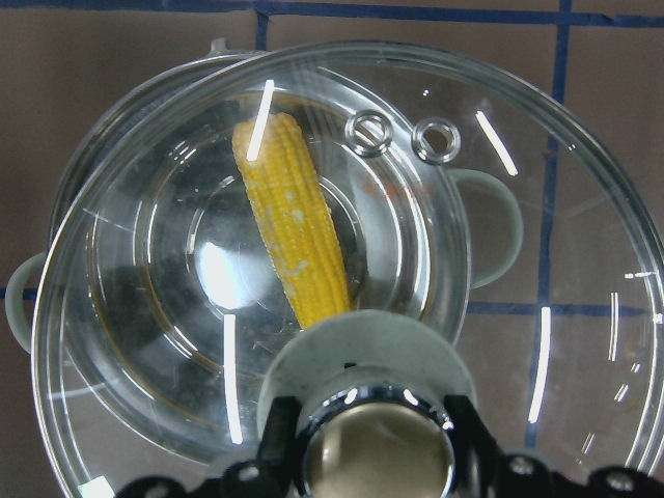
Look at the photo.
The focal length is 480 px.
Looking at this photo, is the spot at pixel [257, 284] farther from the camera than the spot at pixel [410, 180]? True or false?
true
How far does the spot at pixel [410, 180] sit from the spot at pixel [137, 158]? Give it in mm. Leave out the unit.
148
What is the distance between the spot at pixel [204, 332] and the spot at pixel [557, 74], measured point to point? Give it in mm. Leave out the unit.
339
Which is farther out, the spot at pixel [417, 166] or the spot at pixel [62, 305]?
spot at pixel [417, 166]
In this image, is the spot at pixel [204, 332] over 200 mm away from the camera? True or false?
true
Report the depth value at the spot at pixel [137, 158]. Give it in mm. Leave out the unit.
209
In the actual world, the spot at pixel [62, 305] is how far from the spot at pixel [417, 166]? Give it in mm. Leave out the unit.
190
